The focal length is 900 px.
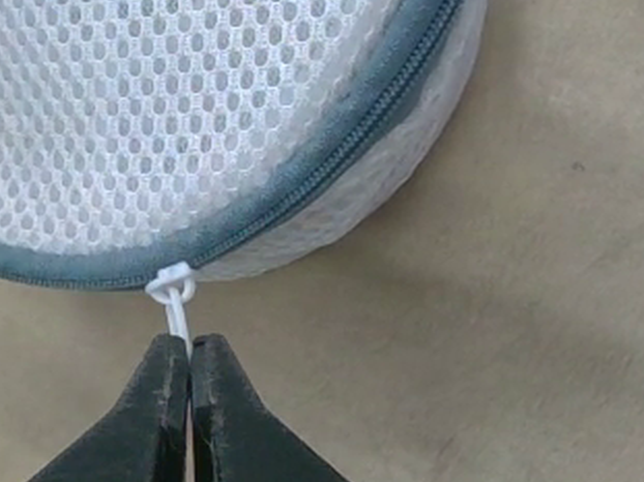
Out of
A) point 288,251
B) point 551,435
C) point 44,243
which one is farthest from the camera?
point 551,435

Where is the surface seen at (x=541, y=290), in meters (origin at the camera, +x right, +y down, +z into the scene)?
(0.052, 0.012, 0.225)

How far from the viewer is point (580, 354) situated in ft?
0.712

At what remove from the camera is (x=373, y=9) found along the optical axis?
14.1 cm

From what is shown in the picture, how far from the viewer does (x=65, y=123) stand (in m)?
0.160

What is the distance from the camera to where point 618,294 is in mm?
218

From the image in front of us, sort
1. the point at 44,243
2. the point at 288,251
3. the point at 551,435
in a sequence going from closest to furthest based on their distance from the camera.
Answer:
the point at 44,243 < the point at 288,251 < the point at 551,435

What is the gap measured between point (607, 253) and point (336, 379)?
0.073m

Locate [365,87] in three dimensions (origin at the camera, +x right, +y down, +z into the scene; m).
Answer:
(0.006, -0.024, 0.146)

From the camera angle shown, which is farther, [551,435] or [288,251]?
[551,435]

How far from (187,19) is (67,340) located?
0.149m

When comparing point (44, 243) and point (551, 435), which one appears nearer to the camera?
point (44, 243)

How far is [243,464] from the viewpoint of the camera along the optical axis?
0.294 feet

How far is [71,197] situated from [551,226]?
123 mm

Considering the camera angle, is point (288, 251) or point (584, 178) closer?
point (288, 251)

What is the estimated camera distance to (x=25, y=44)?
0.160 metres

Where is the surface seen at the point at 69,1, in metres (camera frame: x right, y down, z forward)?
(-0.045, -0.043, 0.157)

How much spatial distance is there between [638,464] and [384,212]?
0.088 metres

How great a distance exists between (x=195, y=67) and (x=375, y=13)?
1.26 inches

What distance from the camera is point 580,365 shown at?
0.216 metres

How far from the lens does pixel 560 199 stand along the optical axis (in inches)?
9.09

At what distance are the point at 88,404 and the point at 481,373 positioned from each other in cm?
11.5

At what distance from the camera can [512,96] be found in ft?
0.804
